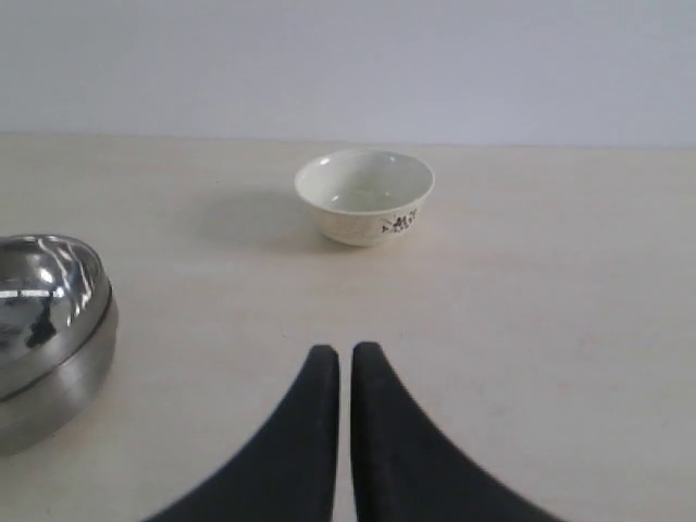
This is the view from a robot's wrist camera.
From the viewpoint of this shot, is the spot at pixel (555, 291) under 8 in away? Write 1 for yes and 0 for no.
0
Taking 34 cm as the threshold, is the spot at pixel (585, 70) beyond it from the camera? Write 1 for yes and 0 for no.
1
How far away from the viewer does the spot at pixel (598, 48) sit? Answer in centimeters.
approximately 58.7 cm
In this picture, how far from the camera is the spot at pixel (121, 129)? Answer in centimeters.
approximately 73.0 cm
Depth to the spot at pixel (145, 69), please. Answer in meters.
approximately 0.674 m
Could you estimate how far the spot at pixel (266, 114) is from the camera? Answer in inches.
approximately 27.0 in
